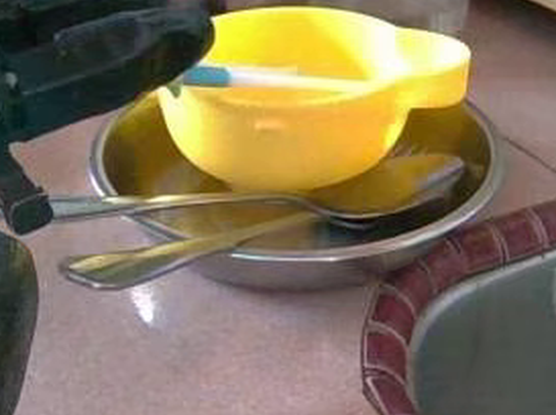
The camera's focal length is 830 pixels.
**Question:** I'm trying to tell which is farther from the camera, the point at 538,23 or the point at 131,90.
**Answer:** The point at 538,23.

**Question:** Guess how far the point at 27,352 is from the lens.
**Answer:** Around 9.7 cm.

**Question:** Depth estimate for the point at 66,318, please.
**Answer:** Around 28.6 cm.

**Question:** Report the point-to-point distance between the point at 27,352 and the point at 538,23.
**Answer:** Around 46.1 cm.

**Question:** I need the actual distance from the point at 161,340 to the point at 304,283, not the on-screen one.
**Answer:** Around 5.2 cm.

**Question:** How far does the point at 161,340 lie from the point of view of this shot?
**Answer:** Around 27.5 cm.

